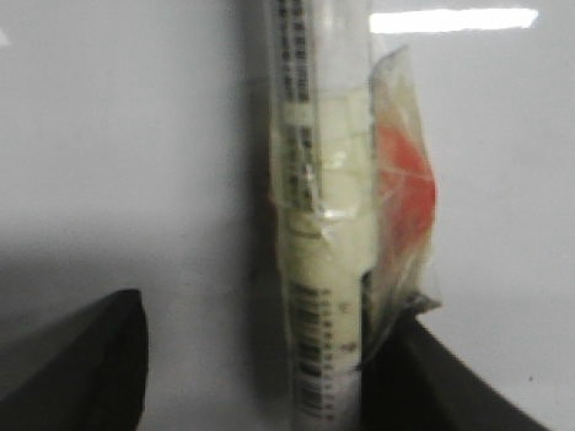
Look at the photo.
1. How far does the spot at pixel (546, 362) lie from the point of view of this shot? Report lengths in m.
0.132 meters
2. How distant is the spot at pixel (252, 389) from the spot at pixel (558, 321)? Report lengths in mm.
63 millimeters
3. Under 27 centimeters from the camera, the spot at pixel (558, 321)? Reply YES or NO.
YES
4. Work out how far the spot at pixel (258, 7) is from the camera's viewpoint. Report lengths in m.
0.101 meters
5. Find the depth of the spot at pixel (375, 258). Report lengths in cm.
9.4 centimeters
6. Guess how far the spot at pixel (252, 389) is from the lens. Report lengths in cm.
13.1 centimeters
